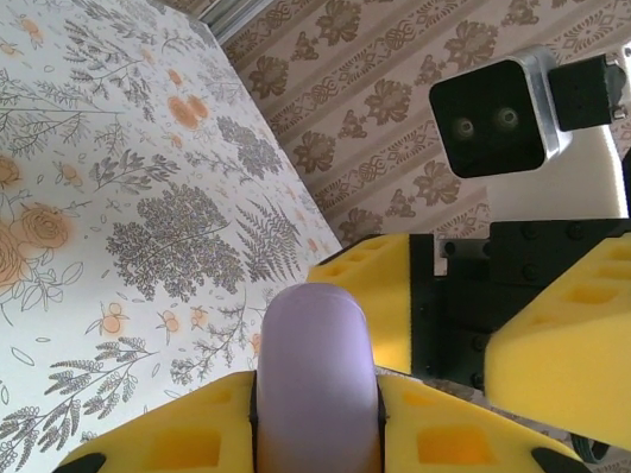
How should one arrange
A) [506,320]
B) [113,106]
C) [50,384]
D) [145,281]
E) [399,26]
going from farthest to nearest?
1. [399,26]
2. [113,106]
3. [145,281]
4. [50,384]
5. [506,320]

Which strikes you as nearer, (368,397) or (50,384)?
(368,397)

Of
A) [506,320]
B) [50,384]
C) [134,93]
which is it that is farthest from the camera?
[134,93]

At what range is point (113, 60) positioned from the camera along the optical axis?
1.350 feet

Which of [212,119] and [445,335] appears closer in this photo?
[445,335]

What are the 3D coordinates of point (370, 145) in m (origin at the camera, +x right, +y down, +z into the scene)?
(0.082, -0.138, 0.701)

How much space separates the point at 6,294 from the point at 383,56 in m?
0.591

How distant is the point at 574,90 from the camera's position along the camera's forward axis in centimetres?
15.6

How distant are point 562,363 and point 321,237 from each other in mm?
531

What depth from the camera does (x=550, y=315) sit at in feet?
0.331

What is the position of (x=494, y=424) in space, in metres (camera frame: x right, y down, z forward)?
(0.027, 0.028, 0.069)

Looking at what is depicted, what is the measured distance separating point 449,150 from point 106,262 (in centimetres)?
21.7

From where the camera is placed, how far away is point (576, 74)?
15.4 cm

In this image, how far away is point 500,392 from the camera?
99mm

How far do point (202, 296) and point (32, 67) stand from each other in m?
0.203

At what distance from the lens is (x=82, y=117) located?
338mm

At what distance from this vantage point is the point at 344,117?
70.6 cm

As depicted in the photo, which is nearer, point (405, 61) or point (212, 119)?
point (212, 119)

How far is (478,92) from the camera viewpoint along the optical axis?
16.7 centimetres

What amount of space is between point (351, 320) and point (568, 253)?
114mm

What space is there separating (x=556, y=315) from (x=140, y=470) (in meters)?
0.086

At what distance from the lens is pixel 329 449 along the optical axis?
0.067 metres

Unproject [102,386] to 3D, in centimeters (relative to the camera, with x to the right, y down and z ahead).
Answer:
(-11.3, 8.0, 24.3)
